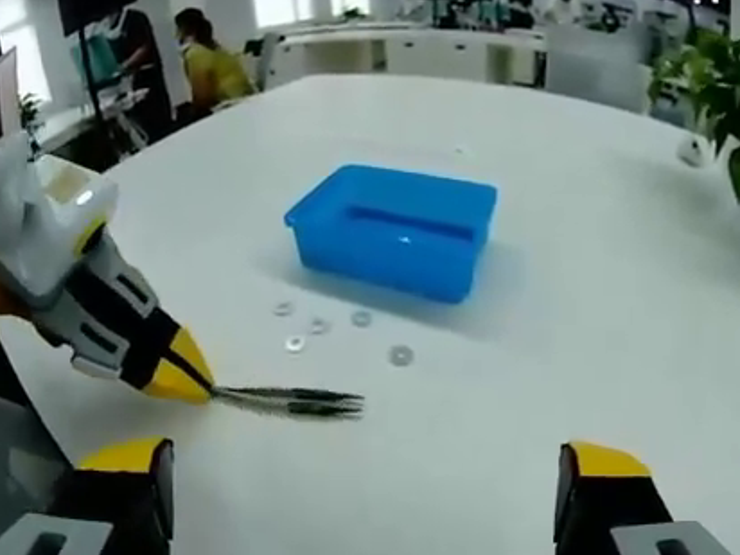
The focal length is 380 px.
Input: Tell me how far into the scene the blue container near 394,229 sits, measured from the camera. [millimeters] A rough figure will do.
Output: 387
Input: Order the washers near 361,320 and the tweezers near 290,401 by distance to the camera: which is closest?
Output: tweezers
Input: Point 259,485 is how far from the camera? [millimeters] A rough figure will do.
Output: 196
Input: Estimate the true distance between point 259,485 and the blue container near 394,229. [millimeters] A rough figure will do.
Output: 274
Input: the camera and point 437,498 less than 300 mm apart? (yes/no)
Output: Yes.
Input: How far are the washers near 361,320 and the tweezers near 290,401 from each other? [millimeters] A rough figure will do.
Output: 88
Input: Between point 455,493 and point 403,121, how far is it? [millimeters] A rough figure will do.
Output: 640
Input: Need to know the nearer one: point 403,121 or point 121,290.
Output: point 121,290
